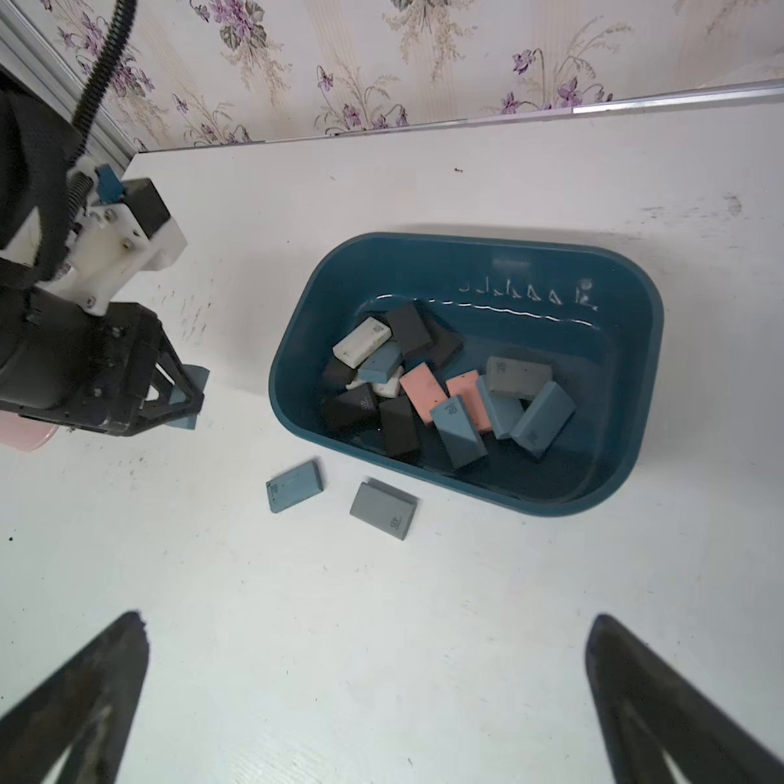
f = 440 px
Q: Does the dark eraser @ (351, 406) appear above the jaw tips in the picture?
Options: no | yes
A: yes
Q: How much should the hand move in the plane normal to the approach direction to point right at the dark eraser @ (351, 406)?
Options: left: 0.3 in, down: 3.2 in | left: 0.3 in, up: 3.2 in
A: left: 0.3 in, down: 3.2 in
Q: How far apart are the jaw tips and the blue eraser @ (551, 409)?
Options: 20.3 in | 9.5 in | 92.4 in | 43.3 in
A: 9.5 in
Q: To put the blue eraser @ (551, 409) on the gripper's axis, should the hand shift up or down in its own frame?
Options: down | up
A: down
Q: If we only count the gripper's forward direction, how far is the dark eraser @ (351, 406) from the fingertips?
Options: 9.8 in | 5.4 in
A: 9.8 in
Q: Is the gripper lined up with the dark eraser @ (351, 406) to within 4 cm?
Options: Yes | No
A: No
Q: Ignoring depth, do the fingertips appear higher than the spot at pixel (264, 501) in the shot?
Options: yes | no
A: no
